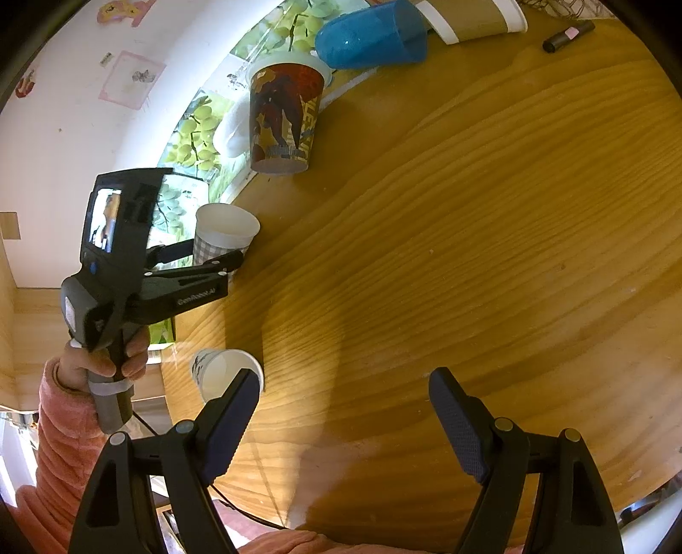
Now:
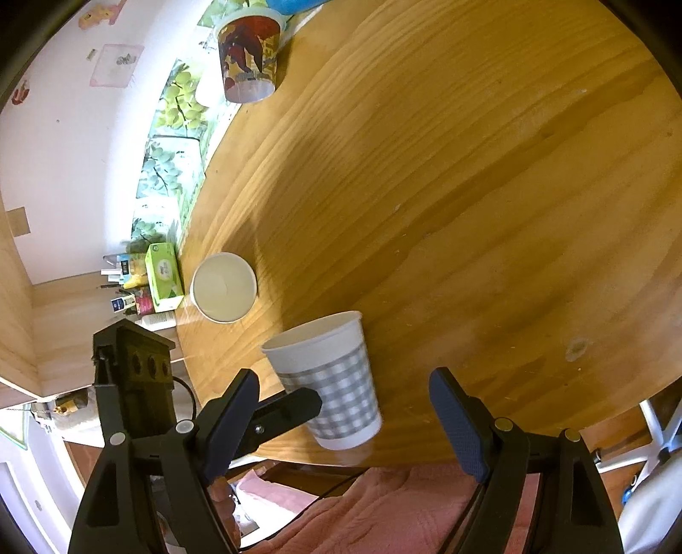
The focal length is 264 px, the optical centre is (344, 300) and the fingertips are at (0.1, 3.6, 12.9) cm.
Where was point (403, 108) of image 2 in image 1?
[457, 267]
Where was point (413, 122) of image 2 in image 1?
[464, 289]
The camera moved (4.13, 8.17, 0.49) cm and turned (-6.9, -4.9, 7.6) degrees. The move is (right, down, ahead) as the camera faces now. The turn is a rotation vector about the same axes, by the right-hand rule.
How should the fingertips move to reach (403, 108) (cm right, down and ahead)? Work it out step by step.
Match in image 1: (457, 267)
Lens distortion: too large to triangulate
Depth ≈ 14.2 cm
Right of the camera ≈ 4.0 cm
Down from the camera ≈ -13.1 cm
Offset = (right, down, depth) − fingertips = (4.0, -13.1, 14.2) − (0.1, 3.6, 12.9) = (3.9, -16.7, 1.3) cm
If I closed now, would that point be between the fingertips? no
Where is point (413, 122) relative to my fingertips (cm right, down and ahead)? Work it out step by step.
Match in image 1: (464, 289)
Lens distortion: too large to triangulate
Depth ≈ 14.1 cm
Right of the camera ≈ 4.5 cm
Down from the camera ≈ -11.7 cm
Offset = (right, down, depth) − fingertips = (4.5, -11.7, 14.1) − (0.1, 3.6, 12.9) = (4.4, -15.3, 1.2) cm
If I closed now, would that point be between the fingertips? no
